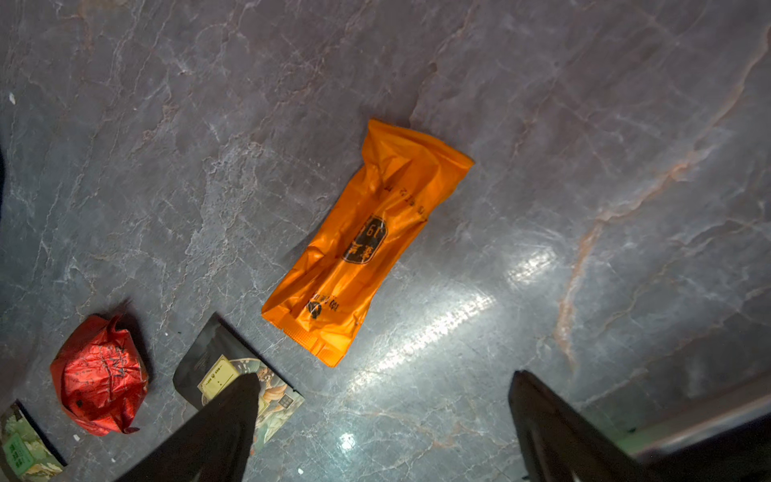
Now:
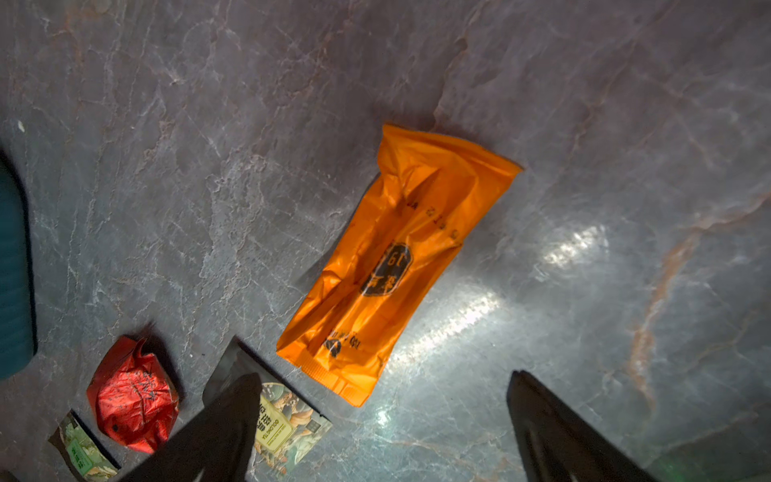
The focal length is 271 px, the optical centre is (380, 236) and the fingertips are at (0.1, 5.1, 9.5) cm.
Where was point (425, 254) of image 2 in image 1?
[397, 227]
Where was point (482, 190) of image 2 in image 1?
[443, 177]
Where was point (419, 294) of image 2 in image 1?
[390, 261]
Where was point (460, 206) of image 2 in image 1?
[426, 187]
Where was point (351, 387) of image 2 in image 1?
[327, 349]
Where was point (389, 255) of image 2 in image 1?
[367, 226]
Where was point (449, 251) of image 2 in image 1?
[417, 225]
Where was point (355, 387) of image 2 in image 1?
[331, 348]
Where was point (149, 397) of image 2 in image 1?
[118, 374]
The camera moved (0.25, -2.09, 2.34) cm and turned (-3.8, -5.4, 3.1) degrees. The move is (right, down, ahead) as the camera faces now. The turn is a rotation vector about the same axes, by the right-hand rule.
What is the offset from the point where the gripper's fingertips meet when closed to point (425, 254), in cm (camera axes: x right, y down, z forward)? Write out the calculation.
Same point in image 1: (397, 227)
Lens distortion: small
Without the rotation = (397, 227) rotated by (3.8, 5.4, -3.1) degrees = (422, 207)
Parallax in y = 207 - 254 = -47 px
Pixels from centre = 207 - 236 = -29 px
Depth = (focal length * move down - pixels from centre * move ahead) / parallax = (271 * (-2.09) - (-29) * 2.34) / (-47) = (-566.39 - (-67.86)) / (-47) = -498.53 / (-47) = 10.6 cm
Right of the camera = (x - centre x) * depth / focal length = (425 - 380) * 10.6 / 271 = 1.8 cm
Down from the camera = (y - centre y) * depth / focal length = (254 - 236) * 10.6 / 271 = 0.7 cm
From the fingertips = (right, down, depth) - fingertips = (1.8, 0.7, 10.6) - (0.1, 5.1, 9.5) = (1.7, -4.4, 1.1) cm
If I closed now, would that point be between the fingertips? no
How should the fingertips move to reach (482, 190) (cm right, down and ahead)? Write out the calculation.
Same point in image 1: (443, 177)
Lens distortion: small
Without the rotation = (443, 177) rotated by (3.8, 5.4, -3.1) degrees = (468, 152)
Parallax in y = 152 - 190 = -38 px
Pixels from centre = 152 - 236 = -84 px
Depth = (focal length * move down - pixels from centre * move ahead) / parallax = (271 * (-2.09) - (-84) * 2.34) / (-38) = (-566.39 - (-196.56)) / (-38) = -369.83 / (-38) = 9.7 cm
Right of the camera ~ 3.7 cm
Down from the camera ~ -1.5 cm
From the fingertips = (right, down, depth) - fingertips = (3.7, -1.5, 9.7) - (0.1, 5.1, 9.5) = (3.6, -6.6, 0.2) cm
If I closed now, would that point be between the fingertips? no
